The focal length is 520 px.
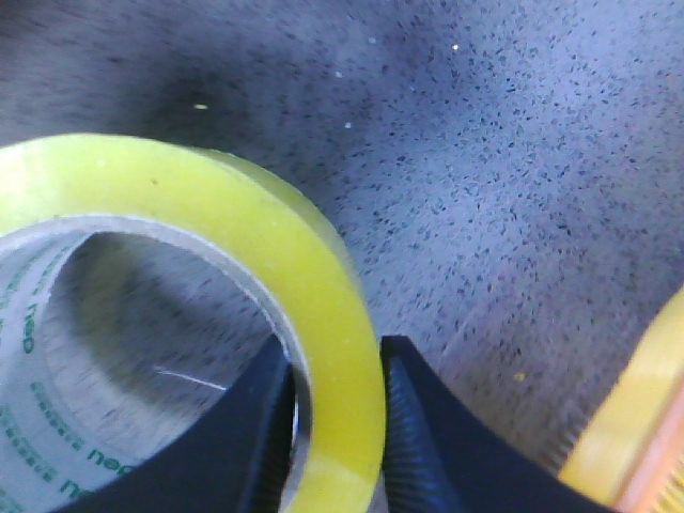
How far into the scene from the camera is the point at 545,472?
0.216 feet

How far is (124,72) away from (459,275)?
0.15m

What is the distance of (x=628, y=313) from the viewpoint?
22.8 cm

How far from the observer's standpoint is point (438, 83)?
0.708ft

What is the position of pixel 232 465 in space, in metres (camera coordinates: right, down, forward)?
(-0.013, 0.028, 0.066)

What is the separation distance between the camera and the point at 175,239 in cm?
10.2

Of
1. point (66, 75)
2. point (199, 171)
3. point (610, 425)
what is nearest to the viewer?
point (199, 171)

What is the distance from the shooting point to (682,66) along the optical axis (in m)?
0.23

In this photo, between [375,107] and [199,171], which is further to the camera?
[375,107]

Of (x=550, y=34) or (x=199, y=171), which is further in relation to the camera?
(x=550, y=34)

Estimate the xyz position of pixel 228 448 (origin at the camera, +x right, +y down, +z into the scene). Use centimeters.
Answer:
(-1.5, 2.7, 7.0)

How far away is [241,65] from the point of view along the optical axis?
0.20 metres

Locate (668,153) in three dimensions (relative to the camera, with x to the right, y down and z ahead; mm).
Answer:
(142, -39, 229)

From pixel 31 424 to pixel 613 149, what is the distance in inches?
9.15

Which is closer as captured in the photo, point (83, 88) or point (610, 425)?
point (610, 425)

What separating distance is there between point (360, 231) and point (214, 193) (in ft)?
0.38

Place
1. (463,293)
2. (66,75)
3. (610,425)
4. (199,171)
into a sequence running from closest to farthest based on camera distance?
(199,171) → (610,425) → (66,75) → (463,293)

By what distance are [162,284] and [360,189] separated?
8.4cm

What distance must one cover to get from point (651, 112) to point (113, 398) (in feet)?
0.79

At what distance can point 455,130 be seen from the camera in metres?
0.22

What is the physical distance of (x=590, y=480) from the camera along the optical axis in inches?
5.70

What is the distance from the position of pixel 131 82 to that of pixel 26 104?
0.123 feet

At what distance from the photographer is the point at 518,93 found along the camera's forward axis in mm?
226
